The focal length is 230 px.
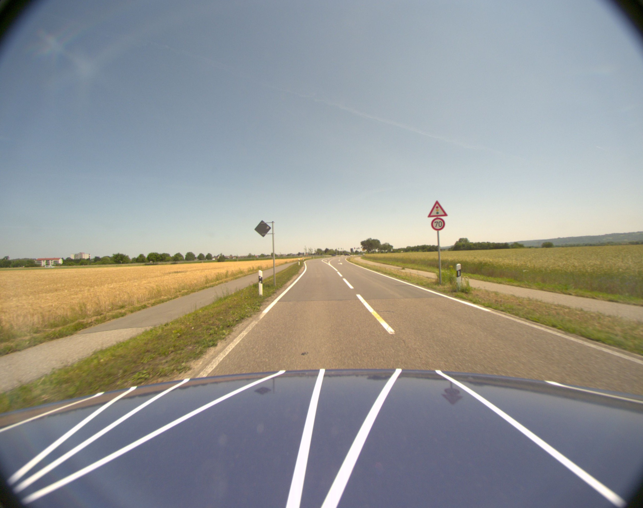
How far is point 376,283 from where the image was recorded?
40.6ft

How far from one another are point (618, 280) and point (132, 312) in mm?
20483

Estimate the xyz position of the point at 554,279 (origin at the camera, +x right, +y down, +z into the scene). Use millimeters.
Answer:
(11977, 1162, 11651)

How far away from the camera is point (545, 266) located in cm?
1314

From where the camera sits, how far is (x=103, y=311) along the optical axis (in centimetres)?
942

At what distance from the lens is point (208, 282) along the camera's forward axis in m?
18.6

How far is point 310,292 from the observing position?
1000 centimetres

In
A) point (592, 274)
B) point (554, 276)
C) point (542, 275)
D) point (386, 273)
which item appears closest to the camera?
point (592, 274)

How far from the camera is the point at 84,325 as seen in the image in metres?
8.02

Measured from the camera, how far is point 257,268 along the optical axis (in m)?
35.6

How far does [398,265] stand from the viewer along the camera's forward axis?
2932 centimetres

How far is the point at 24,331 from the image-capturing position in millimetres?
6940

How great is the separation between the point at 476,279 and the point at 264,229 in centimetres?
1351

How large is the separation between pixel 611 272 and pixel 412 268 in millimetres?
15058

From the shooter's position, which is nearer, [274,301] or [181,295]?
[274,301]

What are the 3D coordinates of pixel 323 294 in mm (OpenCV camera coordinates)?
(30, 1557, 9394)

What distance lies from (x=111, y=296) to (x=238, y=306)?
25.8 feet

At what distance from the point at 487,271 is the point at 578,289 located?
20.1ft

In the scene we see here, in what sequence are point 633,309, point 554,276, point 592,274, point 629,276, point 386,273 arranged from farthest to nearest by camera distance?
point 386,273 → point 554,276 → point 592,274 → point 629,276 → point 633,309

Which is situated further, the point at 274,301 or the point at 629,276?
the point at 629,276

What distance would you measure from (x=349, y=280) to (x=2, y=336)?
12.8m

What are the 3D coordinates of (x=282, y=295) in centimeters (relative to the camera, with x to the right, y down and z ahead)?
(-166, 160, 932)
